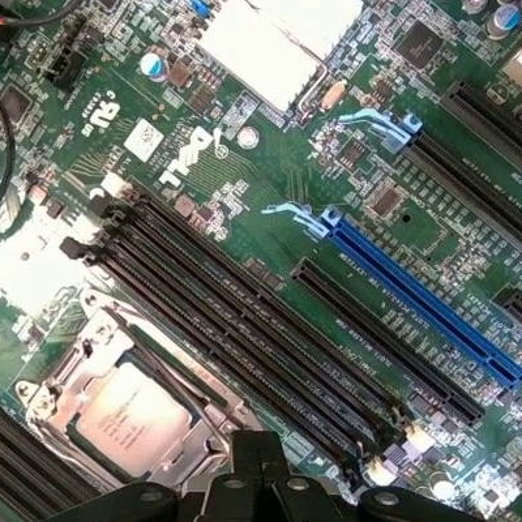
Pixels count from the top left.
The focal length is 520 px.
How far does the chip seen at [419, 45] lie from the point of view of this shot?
Close to 7 inches.
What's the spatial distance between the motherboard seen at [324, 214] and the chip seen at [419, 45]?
3 inches or so.
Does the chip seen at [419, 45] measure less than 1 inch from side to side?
yes
